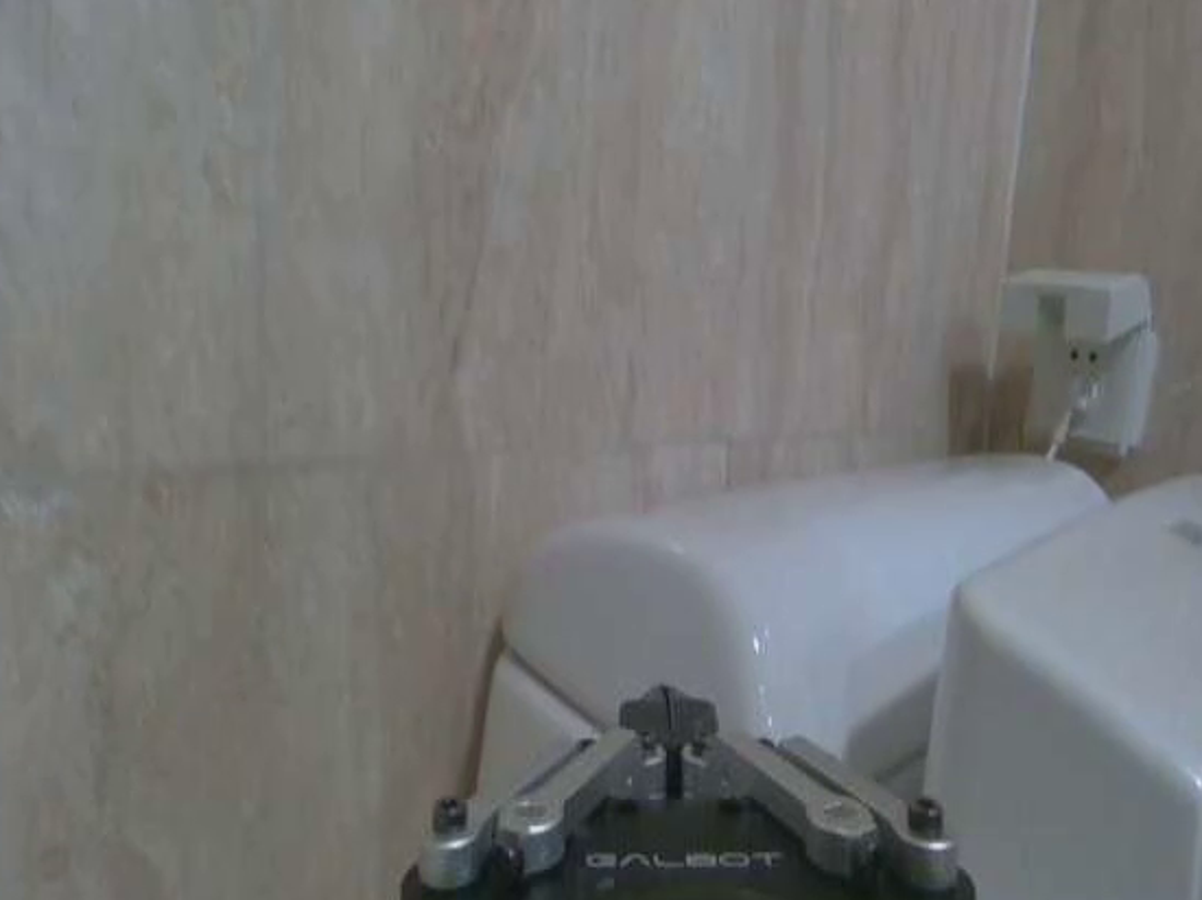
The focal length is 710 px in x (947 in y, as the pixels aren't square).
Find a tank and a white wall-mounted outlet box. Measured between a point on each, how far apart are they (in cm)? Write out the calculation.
Tank: at (790, 604), depth ≈ 24.7 cm
White wall-mounted outlet box: at (1091, 320), depth ≈ 61.0 cm
Gap across the image ≈ 36.3 cm
Depth gap = 61.0 - 24.7 = 36.3 cm
Straight-line distance = √(gap across the image² + depth gap²) = √(36.3² + 36.3²) = 51.3 cm
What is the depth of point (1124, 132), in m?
0.703
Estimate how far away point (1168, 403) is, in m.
0.689
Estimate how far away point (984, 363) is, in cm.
78.0
